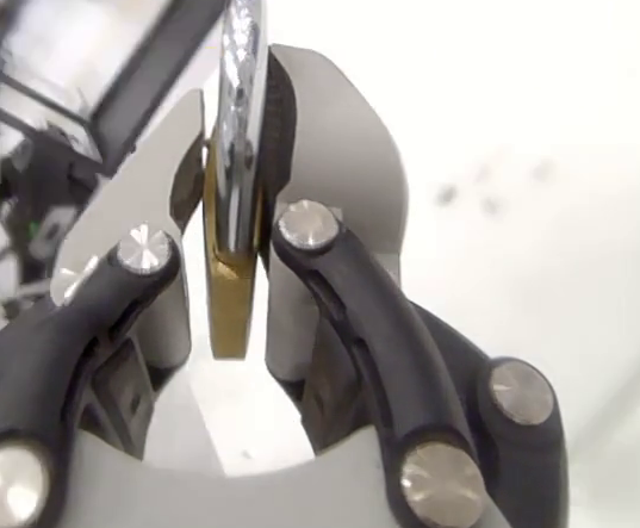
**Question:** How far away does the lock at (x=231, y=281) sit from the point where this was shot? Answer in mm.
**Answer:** ~109 mm.

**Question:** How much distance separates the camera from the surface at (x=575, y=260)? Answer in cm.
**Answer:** ~23.2 cm.

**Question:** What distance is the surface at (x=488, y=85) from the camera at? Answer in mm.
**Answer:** ~285 mm.

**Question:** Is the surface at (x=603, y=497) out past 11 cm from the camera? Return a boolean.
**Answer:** True

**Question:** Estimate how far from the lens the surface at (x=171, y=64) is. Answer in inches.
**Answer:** ~47.1 in.

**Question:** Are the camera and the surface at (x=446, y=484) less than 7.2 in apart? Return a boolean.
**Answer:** True

